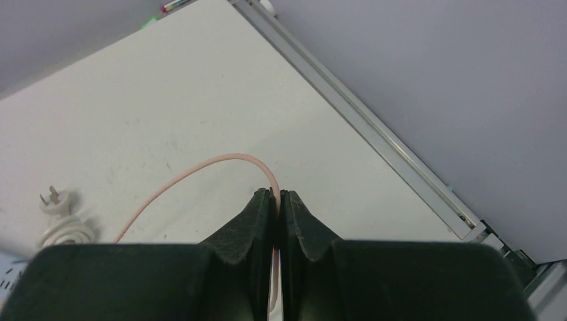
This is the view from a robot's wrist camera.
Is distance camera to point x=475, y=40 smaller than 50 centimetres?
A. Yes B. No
A

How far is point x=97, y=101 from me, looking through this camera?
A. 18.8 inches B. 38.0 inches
A

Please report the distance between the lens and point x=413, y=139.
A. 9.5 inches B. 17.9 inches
B

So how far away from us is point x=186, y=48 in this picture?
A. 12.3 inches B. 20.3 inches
B

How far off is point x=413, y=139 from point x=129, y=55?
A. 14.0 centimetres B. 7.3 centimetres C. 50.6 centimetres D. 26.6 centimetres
C

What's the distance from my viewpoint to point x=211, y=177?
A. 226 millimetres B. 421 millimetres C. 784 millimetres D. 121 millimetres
B

